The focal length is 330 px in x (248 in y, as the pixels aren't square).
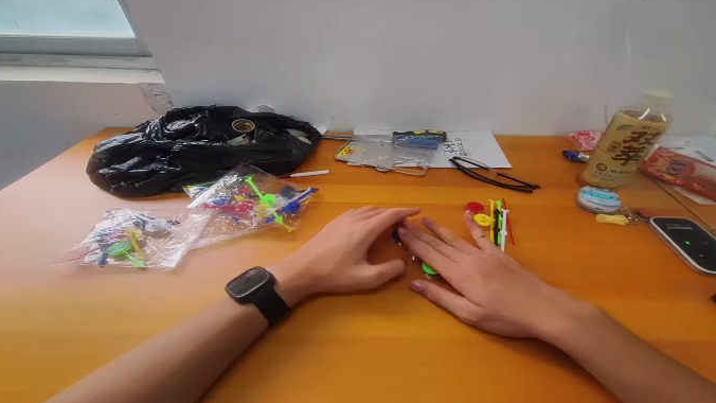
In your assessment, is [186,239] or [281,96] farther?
[281,96]

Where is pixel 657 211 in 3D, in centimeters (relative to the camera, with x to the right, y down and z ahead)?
(42.1, 2.0, 46.6)

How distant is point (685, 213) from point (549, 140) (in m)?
0.240

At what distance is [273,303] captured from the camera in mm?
350

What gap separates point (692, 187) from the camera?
0.502 meters

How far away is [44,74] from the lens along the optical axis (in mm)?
636

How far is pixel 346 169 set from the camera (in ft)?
1.829

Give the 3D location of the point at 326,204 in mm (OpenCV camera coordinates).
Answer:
(-44, 4, 504)

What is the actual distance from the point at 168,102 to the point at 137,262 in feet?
1.284

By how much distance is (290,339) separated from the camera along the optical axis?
35.6 centimetres

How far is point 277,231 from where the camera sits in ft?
1.507

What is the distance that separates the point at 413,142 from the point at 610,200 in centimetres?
31.5

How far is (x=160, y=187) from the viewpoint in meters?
0.518

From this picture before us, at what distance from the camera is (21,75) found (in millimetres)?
643

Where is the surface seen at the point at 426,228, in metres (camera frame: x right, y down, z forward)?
(0.085, 0.042, 0.431)

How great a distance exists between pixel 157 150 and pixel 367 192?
1.063ft

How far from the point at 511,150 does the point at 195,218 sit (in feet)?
1.729

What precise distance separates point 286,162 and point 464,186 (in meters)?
0.281

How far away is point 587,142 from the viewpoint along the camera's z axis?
58.9cm
